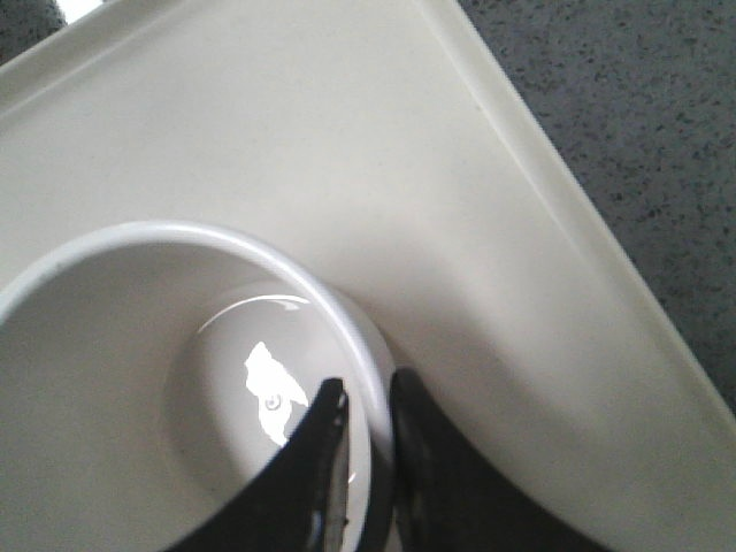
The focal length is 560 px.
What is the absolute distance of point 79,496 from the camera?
0.151 metres

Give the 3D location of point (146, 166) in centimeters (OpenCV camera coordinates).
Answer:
(-8.2, -3.6, 21.4)

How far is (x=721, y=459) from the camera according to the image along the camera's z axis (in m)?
0.175

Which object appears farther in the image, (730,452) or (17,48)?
(17,48)

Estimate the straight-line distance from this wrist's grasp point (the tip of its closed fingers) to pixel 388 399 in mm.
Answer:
11

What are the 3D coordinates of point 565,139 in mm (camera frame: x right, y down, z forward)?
(70, -43, 199)

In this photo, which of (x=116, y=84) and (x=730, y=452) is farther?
(x=116, y=84)

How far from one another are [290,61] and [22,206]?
116 mm

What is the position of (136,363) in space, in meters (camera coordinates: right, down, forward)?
(-0.071, 0.032, 0.178)

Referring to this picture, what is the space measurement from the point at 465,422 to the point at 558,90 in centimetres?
12.0

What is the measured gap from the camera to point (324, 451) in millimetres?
84

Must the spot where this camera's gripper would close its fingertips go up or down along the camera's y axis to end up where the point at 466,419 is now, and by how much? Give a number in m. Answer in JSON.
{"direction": "down", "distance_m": 0.020}

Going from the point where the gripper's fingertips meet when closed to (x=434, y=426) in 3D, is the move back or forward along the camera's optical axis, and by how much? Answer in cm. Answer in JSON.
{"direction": "back", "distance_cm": 2.6}

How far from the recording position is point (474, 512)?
0.221 feet

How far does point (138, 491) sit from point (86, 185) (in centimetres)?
11.4

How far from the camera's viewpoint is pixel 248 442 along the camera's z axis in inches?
7.57

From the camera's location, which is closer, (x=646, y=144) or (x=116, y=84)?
(x=646, y=144)

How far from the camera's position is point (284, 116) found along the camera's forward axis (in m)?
0.210

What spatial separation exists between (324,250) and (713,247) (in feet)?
0.427

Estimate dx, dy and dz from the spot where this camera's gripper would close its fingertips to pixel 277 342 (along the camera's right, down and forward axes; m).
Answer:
(-0.033, -0.005, 0.077)

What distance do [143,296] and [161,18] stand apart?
0.122 metres

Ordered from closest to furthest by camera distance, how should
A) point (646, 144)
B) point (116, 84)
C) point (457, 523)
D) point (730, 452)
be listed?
point (457, 523) < point (730, 452) < point (646, 144) < point (116, 84)

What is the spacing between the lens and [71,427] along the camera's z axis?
0.155 meters

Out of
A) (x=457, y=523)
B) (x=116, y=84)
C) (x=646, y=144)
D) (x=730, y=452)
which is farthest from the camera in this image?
(x=116, y=84)

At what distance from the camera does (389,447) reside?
103 mm

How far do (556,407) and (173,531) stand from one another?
4.91 inches

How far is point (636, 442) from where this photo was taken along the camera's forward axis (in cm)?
18.0
